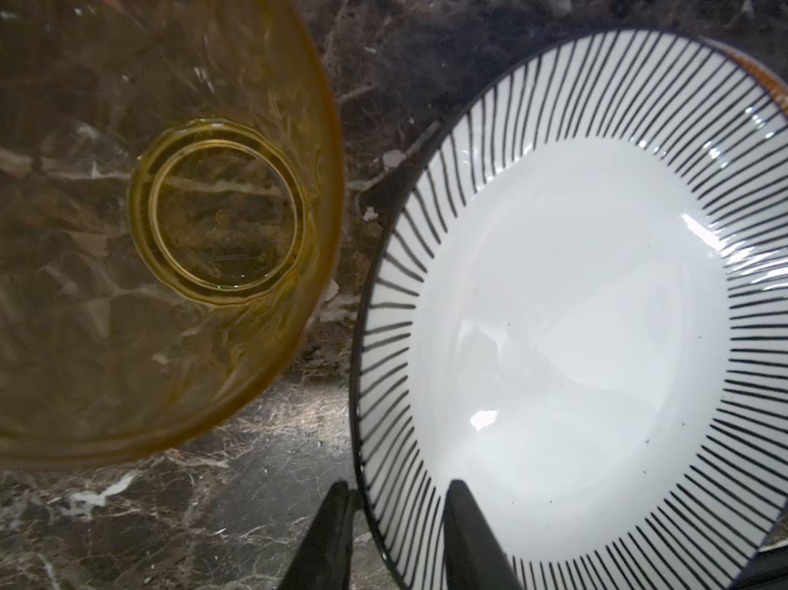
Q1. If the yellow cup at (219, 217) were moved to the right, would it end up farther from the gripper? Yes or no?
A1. No

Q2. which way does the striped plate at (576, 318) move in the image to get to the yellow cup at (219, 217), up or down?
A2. Up

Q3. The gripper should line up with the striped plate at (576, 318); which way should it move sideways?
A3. Right

